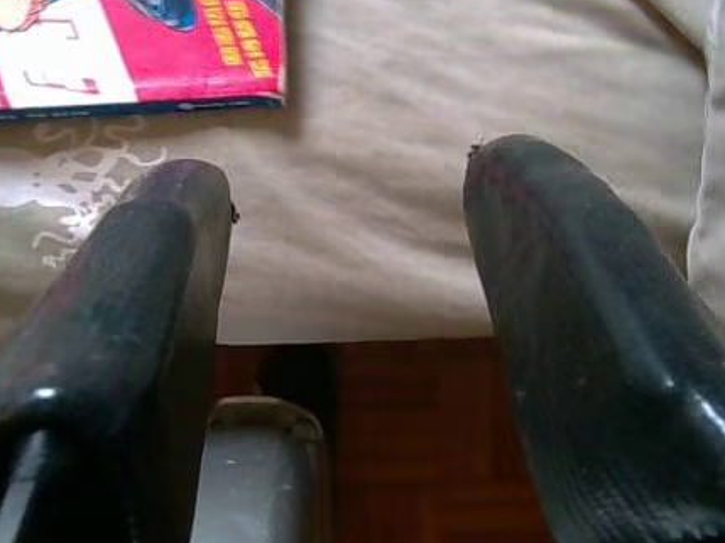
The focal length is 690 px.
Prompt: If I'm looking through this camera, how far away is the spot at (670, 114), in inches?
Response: 9.6 inches

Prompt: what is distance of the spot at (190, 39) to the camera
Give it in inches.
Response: 9.2 inches

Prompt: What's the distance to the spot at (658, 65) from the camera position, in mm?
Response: 243 millimetres

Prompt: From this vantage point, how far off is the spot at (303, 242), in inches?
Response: 9.9 inches

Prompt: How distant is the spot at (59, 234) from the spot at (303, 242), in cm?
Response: 9.2 centimetres

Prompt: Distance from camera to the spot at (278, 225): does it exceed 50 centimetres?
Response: no

